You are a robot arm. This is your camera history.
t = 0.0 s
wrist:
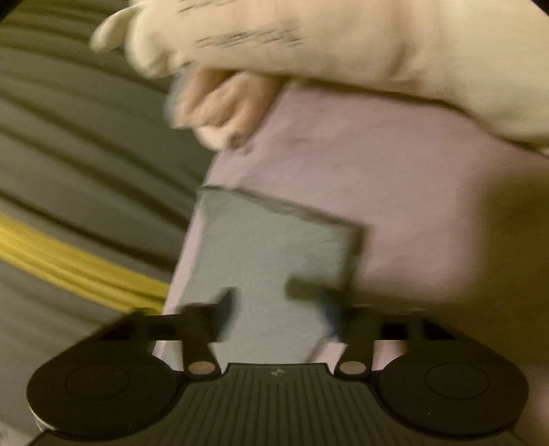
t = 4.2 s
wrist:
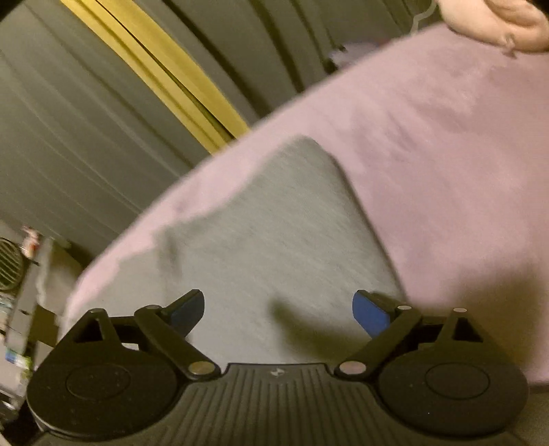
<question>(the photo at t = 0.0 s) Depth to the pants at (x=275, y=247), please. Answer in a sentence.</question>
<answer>That's 8.5 inches.</answer>
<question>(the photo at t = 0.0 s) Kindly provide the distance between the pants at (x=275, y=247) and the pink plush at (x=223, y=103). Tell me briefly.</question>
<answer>About 7.8 inches apart.</answer>
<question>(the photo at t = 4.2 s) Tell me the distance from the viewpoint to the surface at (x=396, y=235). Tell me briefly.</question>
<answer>7.4 inches from the camera.</answer>
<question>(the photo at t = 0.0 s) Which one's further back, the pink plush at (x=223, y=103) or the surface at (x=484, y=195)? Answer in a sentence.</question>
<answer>The farther one is the pink plush at (x=223, y=103).</answer>
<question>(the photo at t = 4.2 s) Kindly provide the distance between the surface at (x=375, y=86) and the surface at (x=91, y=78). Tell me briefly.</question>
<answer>Approximately 45.9 inches.</answer>
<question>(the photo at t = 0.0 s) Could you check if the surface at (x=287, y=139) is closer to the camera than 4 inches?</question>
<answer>no</answer>
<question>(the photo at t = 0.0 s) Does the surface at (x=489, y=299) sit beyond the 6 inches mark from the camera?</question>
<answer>no</answer>
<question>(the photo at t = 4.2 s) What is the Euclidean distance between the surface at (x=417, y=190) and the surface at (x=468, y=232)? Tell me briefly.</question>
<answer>Close to 2.4 inches.</answer>
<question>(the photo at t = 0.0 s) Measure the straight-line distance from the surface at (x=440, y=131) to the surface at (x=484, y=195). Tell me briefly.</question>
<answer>approx 2.0 inches</answer>
